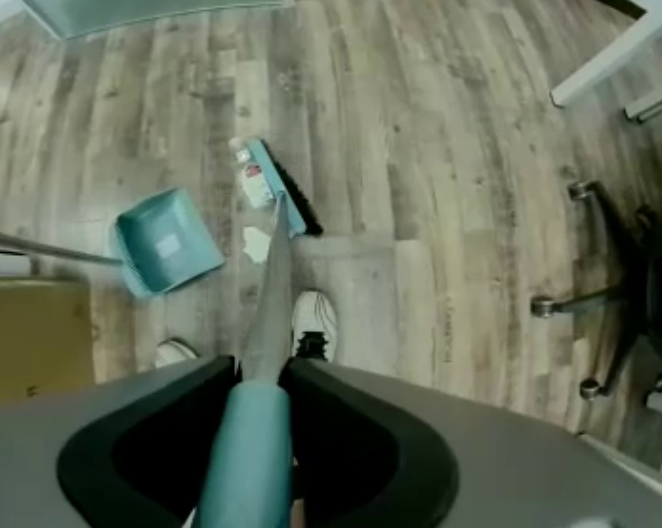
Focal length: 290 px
1. Tell me the distance between the camera and the dustpan at pixel (166, 241). (in centimeters) No need to be exact.
64
2. How far does the point at (374, 23) sit from the point at (420, 378) (centimeters)? No need to be exact.
104
3. Is the point at (121, 142) more than 100 cm from where the picture was taken? Return a boolean.
false
